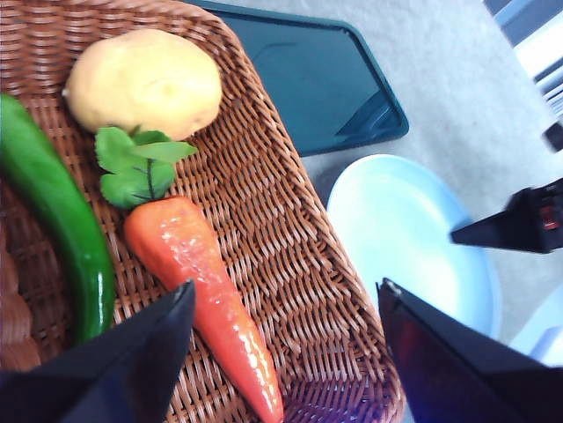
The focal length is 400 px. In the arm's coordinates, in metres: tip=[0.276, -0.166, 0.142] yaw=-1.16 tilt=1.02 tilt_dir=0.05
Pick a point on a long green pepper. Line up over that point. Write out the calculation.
Long green pepper: at (32, 167)
Spot straight below the gripper: (173, 366)
Gap right in the picture ≈ -0.094 m
Gap up in the picture ≈ 0.076 m
Picture right, in the arm's axes = (cos(yaw), sin(yaw)) = (cos(-1.16), sin(-1.16)) = (0.399, -0.917)
Picture up, in the arm's axes = (-sin(yaw), cos(yaw)) = (0.917, 0.399)
Move = gap right × picture right + gap up × picture up = -0.094 × (0.399, -0.917) + 0.076 × (0.917, 0.399) = (0.032, 0.117) m
Goal = tip + move = (0.276, -0.166) + (0.032, 0.117) = (0.308, -0.049) m
Distance to move = √(0.032² + 0.117²) = 0.121 m
Lined up already (within 0.02 m)? 0.121 ≥ 0.02, so no
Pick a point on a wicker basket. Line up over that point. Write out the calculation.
Wicker basket: at (290, 269)
Spot straight below the gripper: (173, 366)
Gap right in the picture ≈ 0.059 m
Gap up in the picture ≈ 0.060 m
Picture right, in the arm's axes = (cos(yaw), sin(yaw)) = (cos(-1.16), sin(-1.16)) = (0.399, -0.917)
Picture up, in the arm's axes = (-sin(yaw), cos(yaw)) = (0.917, 0.399)
Move = gap right × picture right + gap up × picture up = 0.059 × (0.399, -0.917) + 0.060 × (0.917, 0.399) = (0.079, -0.030) m
Goal = tip + move = (0.276, -0.166) + (0.079, -0.030) = (0.355, -0.196) m
Distance to move = √(0.079² + (-0.030)²) = 0.085 m
Lined up already (within 0.02 m)? 0.085 ≥ 0.02, so no
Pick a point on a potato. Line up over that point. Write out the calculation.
Potato: at (149, 78)
Spot straight below the gripper: (173, 366)
Gap right in the picture ≈ -0.055 m
Gap up in the picture ≈ 0.135 m
Picture right, in the arm's axes = (cos(yaw), sin(yaw)) = (cos(-1.16), sin(-1.16)) = (0.399, -0.917)
Picture up, in the arm's axes = (-sin(yaw), cos(yaw)) = (0.917, 0.399)
Move = gap right × picture right + gap up × picture up = -0.055 × (0.399, -0.917) + 0.135 × (0.917, 0.399) = (0.102, 0.104) m
Goal = tip + move = (0.276, -0.166) + (0.102, 0.104) = (0.378, -0.062) m
Distance to move = √(0.102² + 0.104²) = 0.146 m
Lined up already (within 0.02 m)? 0.146 ≥ 0.02, so no
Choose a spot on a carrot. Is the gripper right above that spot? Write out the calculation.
Carrot: at (169, 233)
Spot straight below the gripper: (173, 366)
Gap right in the picture ≈ -0.024 m
Gap up in the picture ≈ 0.056 m
Picture right, in the arm's axes = (cos(yaw), sin(yaw)) = (cos(-1.16), sin(-1.16)) = (0.399, -0.917)
Picture up, in the arm's axes = (-sin(yaw), cos(yaw)) = (0.917, 0.399)
Move = gap right × picture right + gap up × picture up = -0.024 × (0.399, -0.917) + 0.056 × (0.917, 0.399) = (0.042, 0.044) m
Goal = tip + move = (0.276, -0.166) + (0.042, 0.044) = (0.318, -0.122) m
Distance to move = √(0.042² + 0.044²) = 0.061 m
Lined up (within 0.02 m)? 0.061 ≥ 0.02, so no
